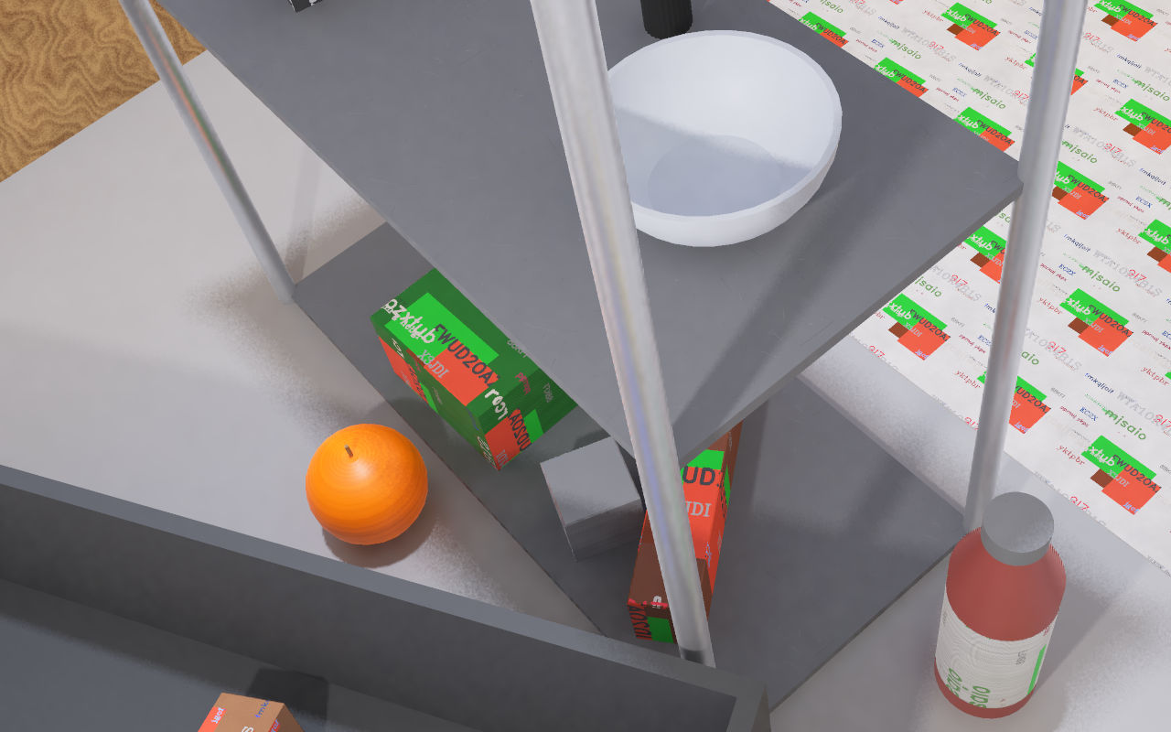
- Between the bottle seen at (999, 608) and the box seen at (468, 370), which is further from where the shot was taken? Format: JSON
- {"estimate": "box"}
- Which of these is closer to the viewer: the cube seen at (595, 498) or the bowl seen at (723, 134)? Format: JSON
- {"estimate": "bowl"}
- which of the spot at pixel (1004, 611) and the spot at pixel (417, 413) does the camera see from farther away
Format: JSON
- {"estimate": "spot at pixel (417, 413)"}
